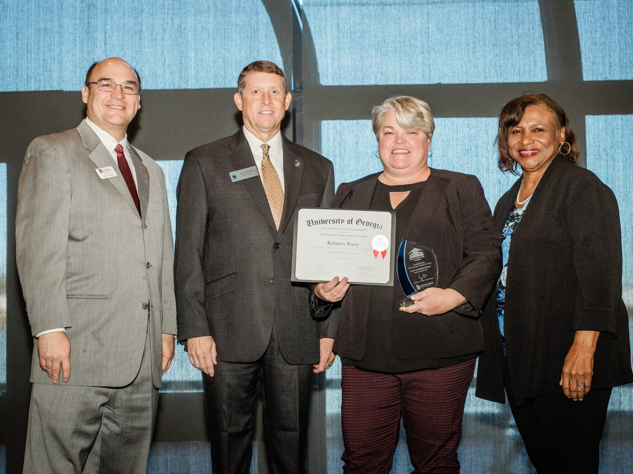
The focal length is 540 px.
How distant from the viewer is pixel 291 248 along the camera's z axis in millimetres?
2183

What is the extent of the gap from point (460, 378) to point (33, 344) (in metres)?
2.47

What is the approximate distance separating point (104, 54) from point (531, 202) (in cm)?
254

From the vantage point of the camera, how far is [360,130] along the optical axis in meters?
3.19

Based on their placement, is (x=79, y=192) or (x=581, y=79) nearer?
(x=79, y=192)

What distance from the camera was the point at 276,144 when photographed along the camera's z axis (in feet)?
7.81

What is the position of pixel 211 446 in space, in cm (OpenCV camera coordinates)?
(-44, 88, 228)

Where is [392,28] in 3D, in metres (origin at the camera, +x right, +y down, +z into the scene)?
(0.45, -1.23, 3.20)

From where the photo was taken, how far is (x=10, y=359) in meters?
3.19

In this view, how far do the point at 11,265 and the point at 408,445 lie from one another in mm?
2514

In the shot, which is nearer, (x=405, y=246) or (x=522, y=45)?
(x=405, y=246)

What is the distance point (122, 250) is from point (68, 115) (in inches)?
60.8

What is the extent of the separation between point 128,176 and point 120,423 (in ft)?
3.26

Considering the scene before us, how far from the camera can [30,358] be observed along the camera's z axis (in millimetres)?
3193

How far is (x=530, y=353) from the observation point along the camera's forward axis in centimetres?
208

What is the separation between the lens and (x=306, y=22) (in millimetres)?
3179

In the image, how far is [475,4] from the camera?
3.22 m

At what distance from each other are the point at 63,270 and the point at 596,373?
202 cm

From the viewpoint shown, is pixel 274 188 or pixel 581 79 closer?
pixel 274 188

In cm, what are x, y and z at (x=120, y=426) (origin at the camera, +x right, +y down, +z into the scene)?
(-78, 75, 216)

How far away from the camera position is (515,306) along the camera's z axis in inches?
83.0
